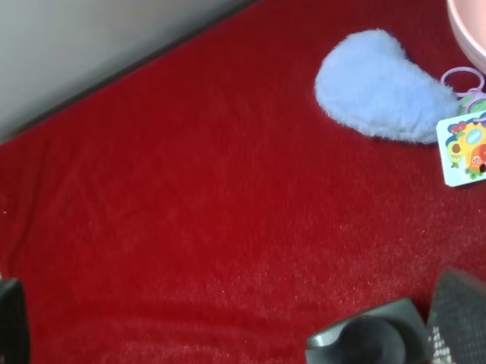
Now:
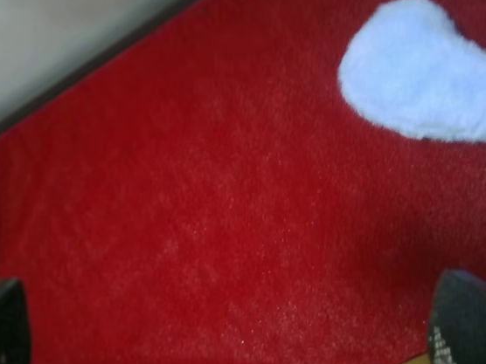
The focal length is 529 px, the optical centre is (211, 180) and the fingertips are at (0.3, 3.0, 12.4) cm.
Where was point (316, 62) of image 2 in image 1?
[301, 77]
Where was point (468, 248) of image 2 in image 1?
[408, 227]
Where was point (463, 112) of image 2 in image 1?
[403, 115]
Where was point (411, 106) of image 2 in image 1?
[364, 108]
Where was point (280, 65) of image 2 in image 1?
[273, 78]
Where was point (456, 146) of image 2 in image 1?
[401, 144]
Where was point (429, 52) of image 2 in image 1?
[382, 71]
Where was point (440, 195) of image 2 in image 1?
[388, 184]
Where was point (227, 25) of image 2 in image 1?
[237, 45]
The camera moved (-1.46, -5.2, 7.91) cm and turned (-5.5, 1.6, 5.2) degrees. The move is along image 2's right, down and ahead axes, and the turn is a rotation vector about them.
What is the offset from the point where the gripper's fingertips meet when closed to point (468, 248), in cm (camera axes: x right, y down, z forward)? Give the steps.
Same point in image 1: (408, 227)
Lens distortion: small
Corrected for the turn = (408, 227) rotated by (5.5, -1.6, -5.2) degrees = (392, 159)
Disparity in y = 159 − 248 = -89 px
Pixels from centre = 159 − 180 = -21 px
Depth = (focal length × move down − pixels from centre × move ahead) / disparity = (529 × (-5.2) − (-21) × 7.91) / (-89) = (-2750.8 − (-166.11)) / (-89) = -2584.69 / (-89) = 29.0 cm
Right of the camera = (x − centre x) × depth / focal length = (468 − 211) × 29.0 / 529 = 14.1 cm
Down from the camera = (y − centre y) × depth / focal length = (248 − 180) × 29.0 / 529 = 3.7 cm
Offset = (right, down, depth) − fingertips = (14.1, 3.7, 29.0) − (0.3, 3.0, 12.4) = (13.8, 0.7, 16.6) cm
Would the fingertips close on that exact spot? no
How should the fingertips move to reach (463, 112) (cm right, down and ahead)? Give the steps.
Same point in image 1: (403, 115)
Lens distortion: small
Corrected for the turn = (403, 115) rotated by (5.5, -1.6, -5.2) degrees = (381, 47)
Disparity in x = 381 − 463 = -82 px
Pixels from centre = 381 − 211 = 170 px
Depth = (focal length × move right − pixels from centre × move ahead) / disparity = (529 × (-1.46) − 170 × 7.91) / (-82) = (-772.34 − 1344.7) / (-82) = -2117.04 / (-82) = 25.8 cm
Right of the camera = (x − centre x) × depth / focal length = (463 − 211) × 25.8 / 529 = 12.3 cm
Down from the camera = (y − centre y) × depth / focal length = (112 − 180) × 25.8 / 529 = -3.3 cm
Offset = (right, down, depth) − fingertips = (12.3, -3.3, 25.8) − (0.3, 3.0, 12.4) = (12.0, -6.3, 13.4) cm
Would the fingertips close on that exact spot? no
